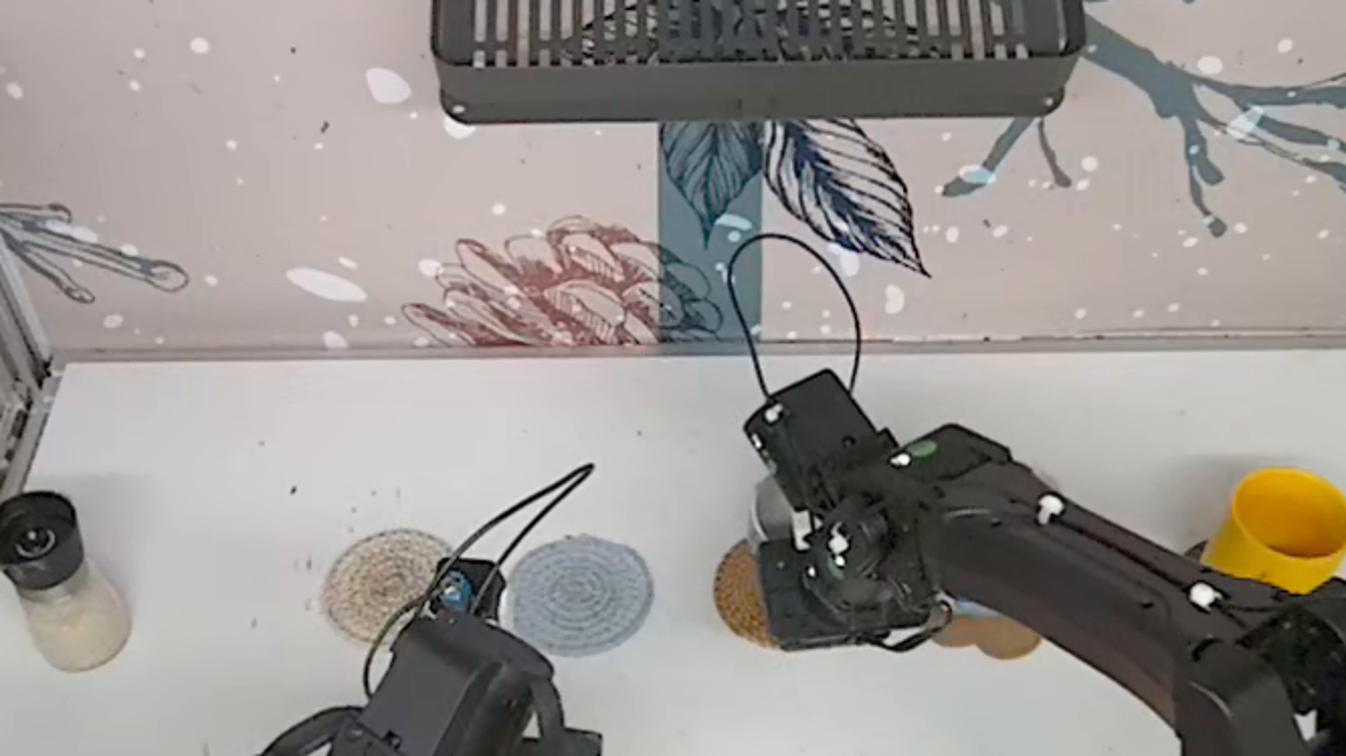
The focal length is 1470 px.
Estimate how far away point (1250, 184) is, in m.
1.165
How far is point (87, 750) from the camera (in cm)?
100.0
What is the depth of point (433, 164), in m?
1.146
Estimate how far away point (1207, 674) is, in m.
0.574
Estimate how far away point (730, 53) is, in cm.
107.5
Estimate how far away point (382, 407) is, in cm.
126.1
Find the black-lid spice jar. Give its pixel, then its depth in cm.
(33, 540), 97.4 cm
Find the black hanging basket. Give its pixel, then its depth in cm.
(746, 15), 107.3 cm
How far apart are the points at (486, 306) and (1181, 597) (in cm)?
75.7
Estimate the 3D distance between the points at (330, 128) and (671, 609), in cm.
45.0
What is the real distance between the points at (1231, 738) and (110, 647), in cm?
77.5
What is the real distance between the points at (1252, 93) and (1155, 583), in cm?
62.7
